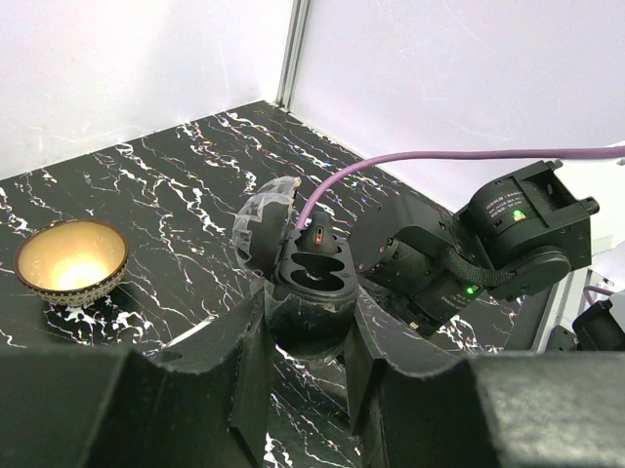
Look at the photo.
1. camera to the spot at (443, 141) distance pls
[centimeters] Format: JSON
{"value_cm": 77.9}
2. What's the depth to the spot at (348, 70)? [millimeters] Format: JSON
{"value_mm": 832}
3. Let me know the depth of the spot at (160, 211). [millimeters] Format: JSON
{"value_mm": 582}
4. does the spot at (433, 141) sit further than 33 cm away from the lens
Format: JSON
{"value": true}
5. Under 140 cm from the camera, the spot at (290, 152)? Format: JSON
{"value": true}
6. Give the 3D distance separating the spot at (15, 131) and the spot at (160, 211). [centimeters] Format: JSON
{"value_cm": 22.4}
